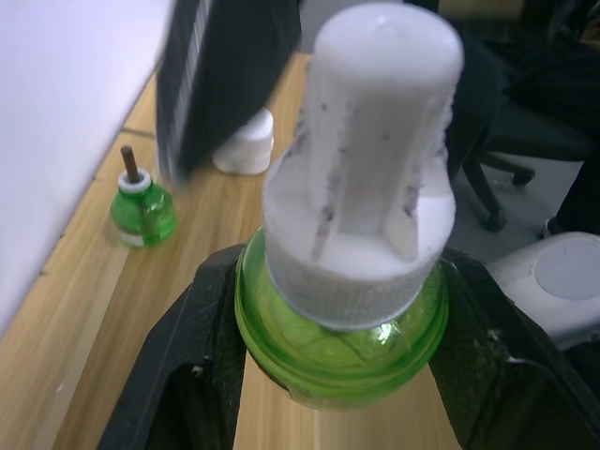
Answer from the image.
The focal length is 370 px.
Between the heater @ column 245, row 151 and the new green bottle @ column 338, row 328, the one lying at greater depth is the heater.
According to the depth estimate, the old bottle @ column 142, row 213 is 26.3 centimetres from the camera.
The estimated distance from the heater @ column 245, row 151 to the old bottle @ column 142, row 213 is 10.4 centimetres.
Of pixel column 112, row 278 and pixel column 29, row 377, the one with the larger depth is pixel column 112, row 278.
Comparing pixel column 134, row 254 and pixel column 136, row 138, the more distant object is pixel column 136, row 138.
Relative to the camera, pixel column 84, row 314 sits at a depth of 25.0 centimetres.
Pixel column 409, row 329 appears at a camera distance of 6.5 centimetres.
